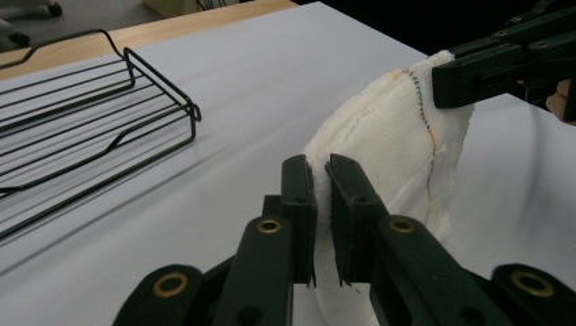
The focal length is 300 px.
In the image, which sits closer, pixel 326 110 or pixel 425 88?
pixel 425 88

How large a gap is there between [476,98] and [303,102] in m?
0.21

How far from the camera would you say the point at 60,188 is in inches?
8.74

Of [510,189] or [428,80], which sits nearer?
[428,80]

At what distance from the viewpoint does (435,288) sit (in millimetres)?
50

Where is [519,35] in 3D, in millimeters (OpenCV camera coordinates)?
(123, -68, 156)

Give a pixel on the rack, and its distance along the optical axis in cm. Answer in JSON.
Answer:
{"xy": [87, 128], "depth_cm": 26.6}

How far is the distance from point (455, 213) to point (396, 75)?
16.6 cm

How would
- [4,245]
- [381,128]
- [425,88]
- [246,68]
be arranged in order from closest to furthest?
[381,128], [425,88], [4,245], [246,68]

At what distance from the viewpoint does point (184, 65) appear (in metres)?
0.36

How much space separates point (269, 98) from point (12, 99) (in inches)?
9.71

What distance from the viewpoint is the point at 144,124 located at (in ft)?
0.90

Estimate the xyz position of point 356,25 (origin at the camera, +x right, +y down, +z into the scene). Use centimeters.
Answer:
(12.1, -24.6, 52.2)

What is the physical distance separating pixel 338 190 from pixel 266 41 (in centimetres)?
39.6

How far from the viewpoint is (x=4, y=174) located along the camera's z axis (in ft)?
0.73

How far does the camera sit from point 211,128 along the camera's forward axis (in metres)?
0.29

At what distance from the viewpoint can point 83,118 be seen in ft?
0.90

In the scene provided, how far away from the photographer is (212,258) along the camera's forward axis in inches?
7.98

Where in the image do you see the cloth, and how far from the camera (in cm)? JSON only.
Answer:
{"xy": [400, 143], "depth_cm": 13.5}
